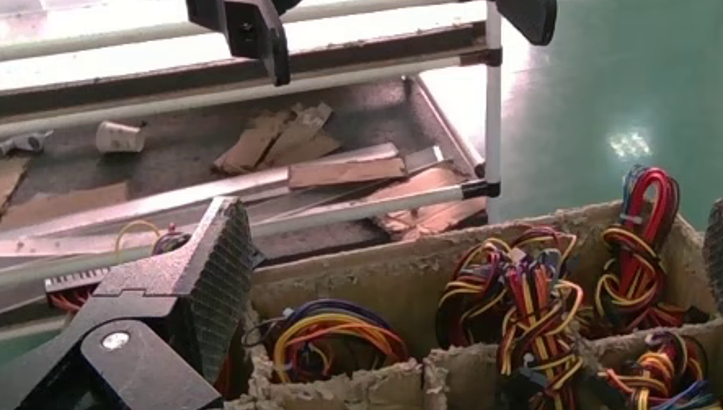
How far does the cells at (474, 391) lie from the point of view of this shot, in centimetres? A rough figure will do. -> 42 centimetres
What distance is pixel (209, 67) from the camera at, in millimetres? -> 1116 millimetres
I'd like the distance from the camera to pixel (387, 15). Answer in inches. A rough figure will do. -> 48 inches
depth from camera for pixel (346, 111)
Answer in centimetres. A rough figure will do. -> 177 centimetres
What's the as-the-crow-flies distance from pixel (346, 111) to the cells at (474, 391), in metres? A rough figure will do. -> 1.39 metres
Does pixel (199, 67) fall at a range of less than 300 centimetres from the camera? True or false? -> true
